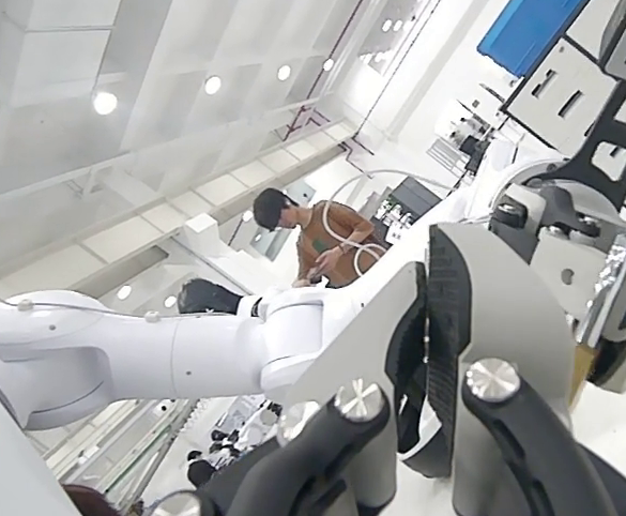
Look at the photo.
<question>Estimate the camera's range to the surface at (319, 109).
Options: 2395 cm | 649 cm | 1247 cm</question>
<answer>649 cm</answer>
<question>Could you tell me how far apart the surface at (116, 70) and the surface at (293, 446) really are?
Options: 298 cm | 116 cm | 186 cm | 479 cm</question>
<answer>479 cm</answer>
<question>Who is nearer to the camera, the surface at (376, 453) or the surface at (86, 270)?
Options: the surface at (86, 270) | the surface at (376, 453)</question>
<answer>the surface at (376, 453)</answer>
